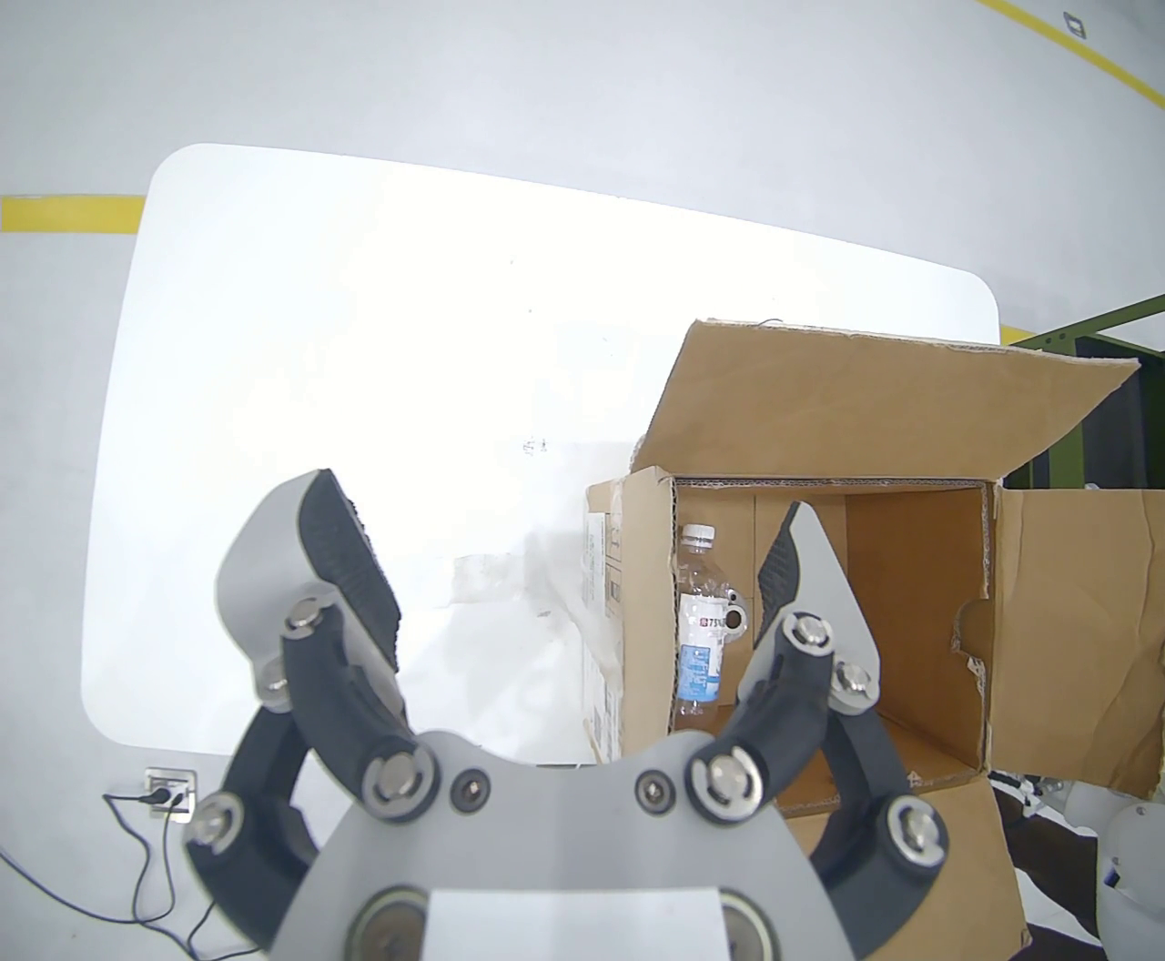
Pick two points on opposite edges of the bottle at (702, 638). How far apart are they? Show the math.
Physical span ~ 17.5 cm
Edge pixels: (701, 716), (705, 525)
Span in the image = sqrt((705 - 701)**2 + (716 - 525)**2) = 191 px
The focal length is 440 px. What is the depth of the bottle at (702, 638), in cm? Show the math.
Distance = focal length * physical span / span in the image = 440 * 17.5 / 191 = 40.3 cm
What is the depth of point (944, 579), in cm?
36.3
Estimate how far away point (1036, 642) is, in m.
0.309
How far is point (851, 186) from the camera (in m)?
1.200
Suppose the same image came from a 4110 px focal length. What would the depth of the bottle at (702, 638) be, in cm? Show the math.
Distance = focal length * physical span / span in the image = 4110 * 17.5 / 191 = 376.6 cm
